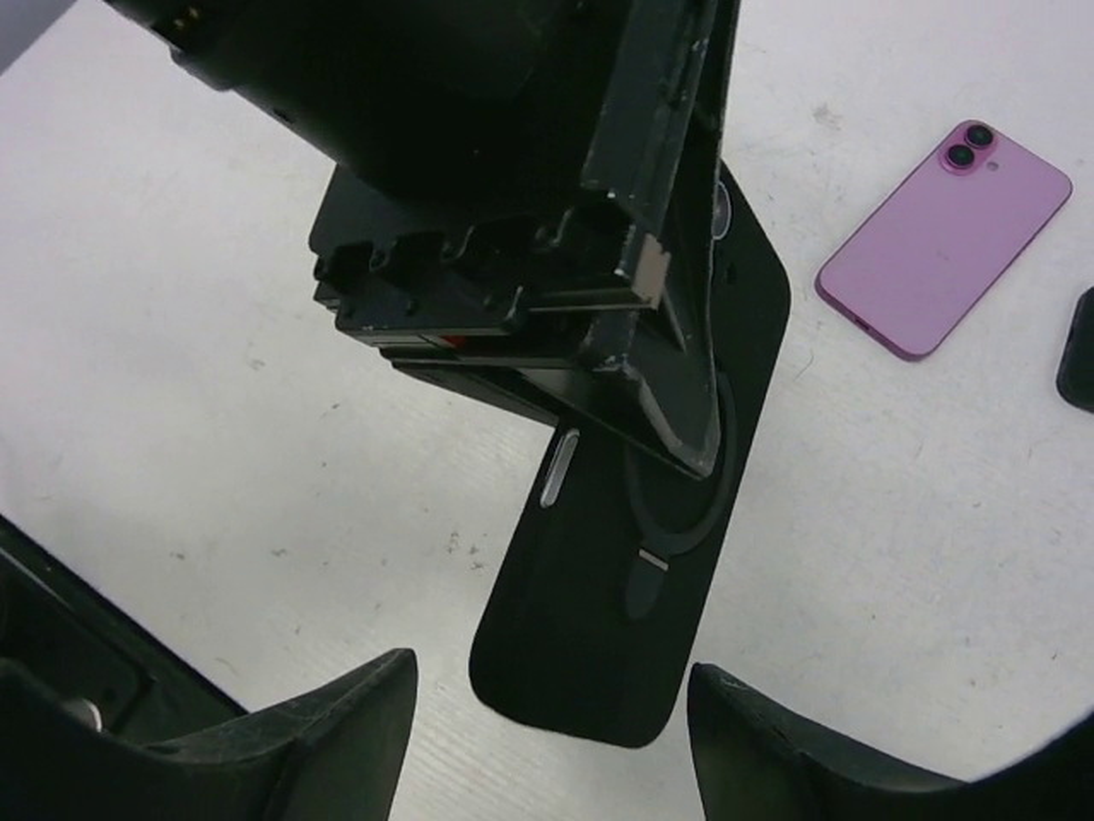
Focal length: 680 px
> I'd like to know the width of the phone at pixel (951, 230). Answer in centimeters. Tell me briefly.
About 6.4 centimetres.
